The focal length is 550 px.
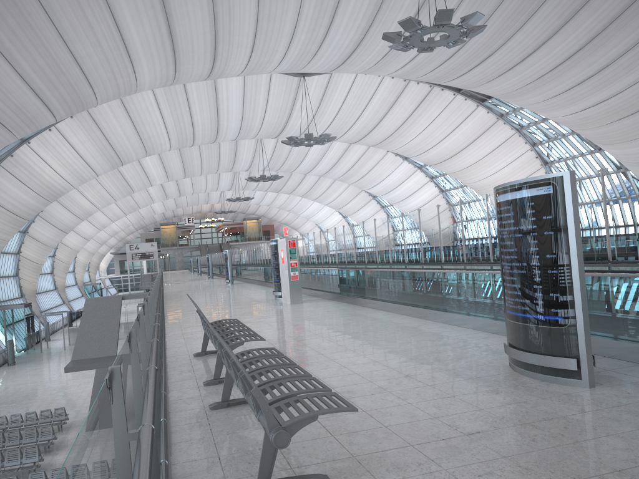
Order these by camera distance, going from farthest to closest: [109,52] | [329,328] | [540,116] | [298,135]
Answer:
[298,135] > [540,116] > [109,52] > [329,328]

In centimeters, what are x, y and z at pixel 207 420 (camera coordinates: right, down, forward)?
(-95, 154, 471)

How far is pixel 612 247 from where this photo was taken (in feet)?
25.4

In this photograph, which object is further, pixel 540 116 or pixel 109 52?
pixel 540 116

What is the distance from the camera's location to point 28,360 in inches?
1646

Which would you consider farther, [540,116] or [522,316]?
[540,116]

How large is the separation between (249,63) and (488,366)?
1035 inches

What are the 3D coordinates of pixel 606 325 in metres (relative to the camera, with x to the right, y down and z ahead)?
(3.09, 0.93, 5.97)

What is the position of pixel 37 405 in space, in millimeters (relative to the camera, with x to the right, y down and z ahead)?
(-13723, 8100, 26954)

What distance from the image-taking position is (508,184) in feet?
17.6

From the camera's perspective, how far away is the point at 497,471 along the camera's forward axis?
3.22 meters

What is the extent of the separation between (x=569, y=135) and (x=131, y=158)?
3476cm

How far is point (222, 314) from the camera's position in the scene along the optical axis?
13805mm

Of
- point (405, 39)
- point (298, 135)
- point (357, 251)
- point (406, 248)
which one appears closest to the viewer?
point (406, 248)

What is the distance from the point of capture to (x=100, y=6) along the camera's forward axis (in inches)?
854

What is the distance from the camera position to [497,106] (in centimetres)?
4472

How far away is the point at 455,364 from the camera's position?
20.0 ft

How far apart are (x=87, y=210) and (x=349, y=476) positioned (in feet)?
202

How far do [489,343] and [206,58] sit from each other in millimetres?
23841

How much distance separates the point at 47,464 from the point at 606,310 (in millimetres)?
18722

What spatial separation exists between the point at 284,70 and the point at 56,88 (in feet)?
42.0

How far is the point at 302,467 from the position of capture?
3511 millimetres

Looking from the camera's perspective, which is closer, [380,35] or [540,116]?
[380,35]
